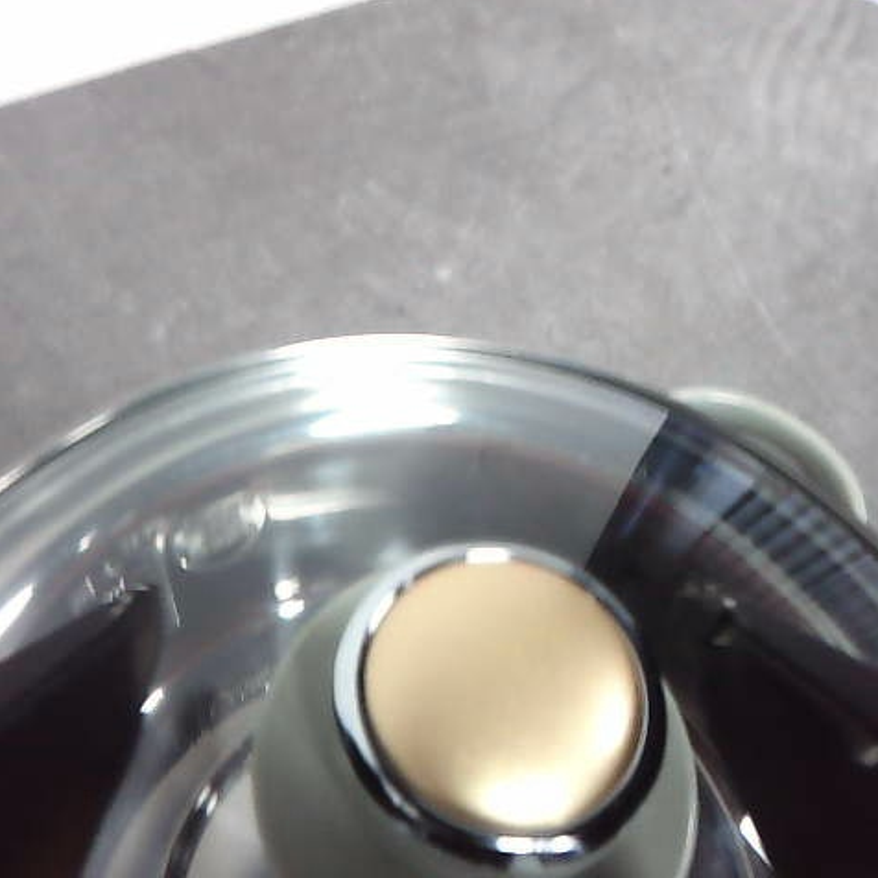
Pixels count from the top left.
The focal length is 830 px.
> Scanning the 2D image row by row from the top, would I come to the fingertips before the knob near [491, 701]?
yes
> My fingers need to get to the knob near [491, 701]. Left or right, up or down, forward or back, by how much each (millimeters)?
right 10, down 3, back 20
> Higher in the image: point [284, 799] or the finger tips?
the finger tips
